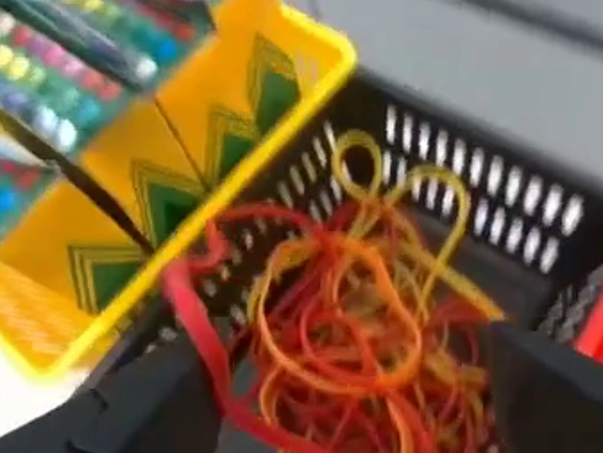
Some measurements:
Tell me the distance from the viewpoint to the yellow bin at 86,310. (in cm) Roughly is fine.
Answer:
18 cm.
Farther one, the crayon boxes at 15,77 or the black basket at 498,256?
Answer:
The black basket.
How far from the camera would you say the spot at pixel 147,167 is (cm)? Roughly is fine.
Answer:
17 cm.
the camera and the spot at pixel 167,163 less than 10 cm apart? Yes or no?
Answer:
No.
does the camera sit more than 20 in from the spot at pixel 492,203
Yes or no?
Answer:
No.
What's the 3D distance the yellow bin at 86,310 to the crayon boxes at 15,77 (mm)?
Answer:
69 mm.
